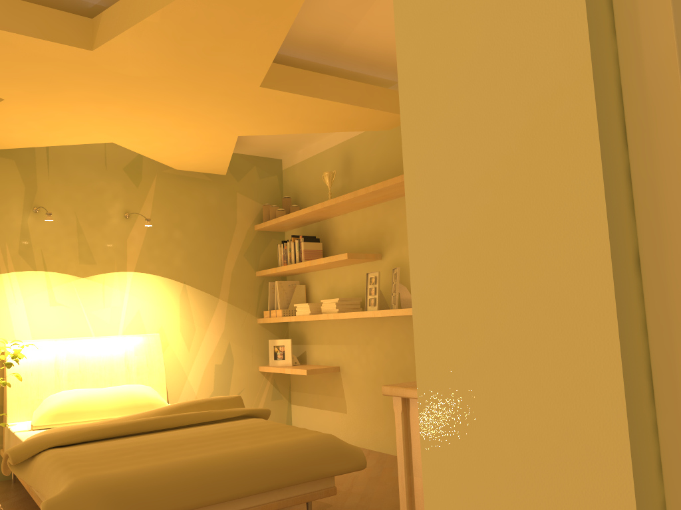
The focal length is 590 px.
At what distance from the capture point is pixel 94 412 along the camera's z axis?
350cm

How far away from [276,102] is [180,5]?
1.07 m

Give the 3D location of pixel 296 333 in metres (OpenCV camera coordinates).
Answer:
(-0.38, 0.67, 5.06)

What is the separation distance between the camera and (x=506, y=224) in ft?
2.62

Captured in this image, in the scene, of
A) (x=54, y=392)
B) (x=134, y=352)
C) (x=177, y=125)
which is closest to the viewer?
(x=177, y=125)

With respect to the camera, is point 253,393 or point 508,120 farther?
point 253,393

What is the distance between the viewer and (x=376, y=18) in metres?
2.92

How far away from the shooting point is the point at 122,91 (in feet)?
9.99

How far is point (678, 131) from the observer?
675mm

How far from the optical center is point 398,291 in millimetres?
3656

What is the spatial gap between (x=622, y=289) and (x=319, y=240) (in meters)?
4.01

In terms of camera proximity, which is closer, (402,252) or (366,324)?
(402,252)

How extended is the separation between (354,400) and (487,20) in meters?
3.81

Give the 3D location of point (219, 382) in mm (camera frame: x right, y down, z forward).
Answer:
(-974, 1028, 4734)

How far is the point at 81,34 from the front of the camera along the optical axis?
8.45 feet

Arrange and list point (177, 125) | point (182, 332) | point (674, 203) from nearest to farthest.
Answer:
point (674, 203)
point (177, 125)
point (182, 332)

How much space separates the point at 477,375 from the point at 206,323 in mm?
4123

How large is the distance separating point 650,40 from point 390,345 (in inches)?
136

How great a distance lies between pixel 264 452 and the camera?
2368mm

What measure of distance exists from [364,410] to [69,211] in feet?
8.40

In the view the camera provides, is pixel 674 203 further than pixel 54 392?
No

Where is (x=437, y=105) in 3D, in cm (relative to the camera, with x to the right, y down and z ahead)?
(15, -23, 91)

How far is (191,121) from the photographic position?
3531 mm
